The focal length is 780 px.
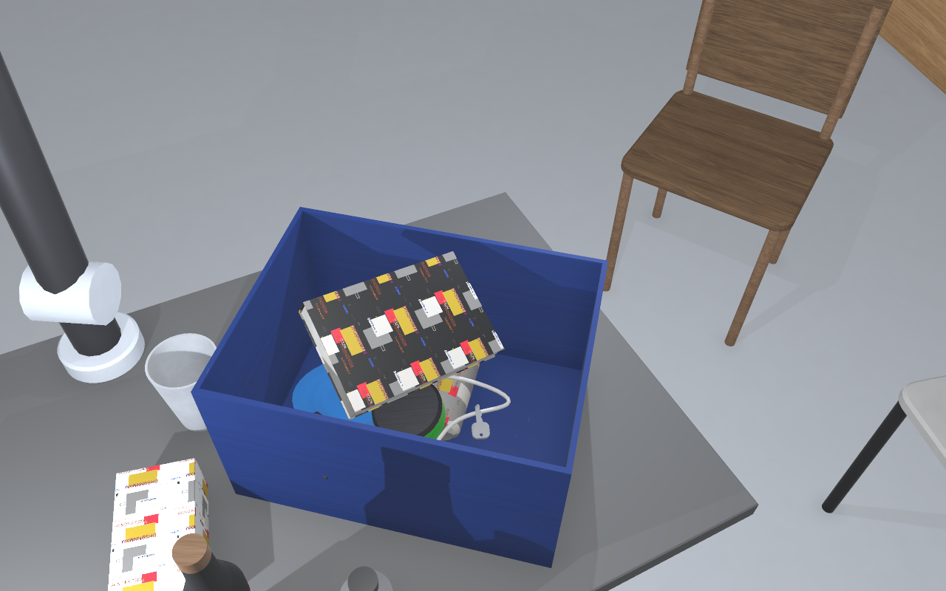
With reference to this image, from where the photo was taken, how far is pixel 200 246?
93.58 inches

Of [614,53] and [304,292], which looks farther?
[614,53]

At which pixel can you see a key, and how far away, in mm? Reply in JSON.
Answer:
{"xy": [480, 426], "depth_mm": 919}

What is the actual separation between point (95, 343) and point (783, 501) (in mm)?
1524

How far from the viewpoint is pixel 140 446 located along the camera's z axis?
1.013 metres

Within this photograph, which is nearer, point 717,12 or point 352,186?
point 717,12

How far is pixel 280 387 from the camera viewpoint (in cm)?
103.5

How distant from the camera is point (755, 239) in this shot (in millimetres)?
2430

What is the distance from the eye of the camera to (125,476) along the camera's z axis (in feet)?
2.985

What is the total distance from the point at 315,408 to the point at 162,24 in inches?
111.89

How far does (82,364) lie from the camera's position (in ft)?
3.471

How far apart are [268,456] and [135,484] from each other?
0.170m

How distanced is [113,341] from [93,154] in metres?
1.877

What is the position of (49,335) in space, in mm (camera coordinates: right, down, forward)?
(-1165, 109, 2135)

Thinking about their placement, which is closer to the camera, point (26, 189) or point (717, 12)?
point (26, 189)

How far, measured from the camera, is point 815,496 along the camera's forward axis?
72.37 inches

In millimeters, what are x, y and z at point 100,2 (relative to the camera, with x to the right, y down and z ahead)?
(-1630, -1281, 3388)

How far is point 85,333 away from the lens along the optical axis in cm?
103.4
